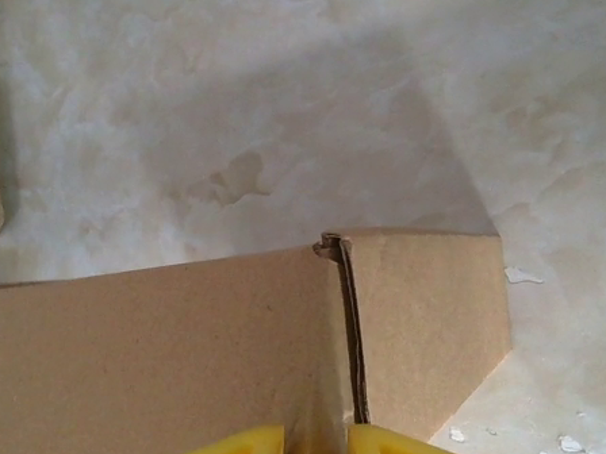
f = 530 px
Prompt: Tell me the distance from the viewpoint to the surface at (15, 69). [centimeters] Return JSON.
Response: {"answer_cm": 43.7}

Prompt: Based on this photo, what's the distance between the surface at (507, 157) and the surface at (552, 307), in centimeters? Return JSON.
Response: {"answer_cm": 6.6}

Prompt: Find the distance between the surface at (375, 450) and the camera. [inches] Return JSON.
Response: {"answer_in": 3.0}

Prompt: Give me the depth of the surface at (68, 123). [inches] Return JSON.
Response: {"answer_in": 15.7}

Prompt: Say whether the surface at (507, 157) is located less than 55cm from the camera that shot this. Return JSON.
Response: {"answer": true}

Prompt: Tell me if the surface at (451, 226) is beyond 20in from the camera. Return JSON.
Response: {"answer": false}

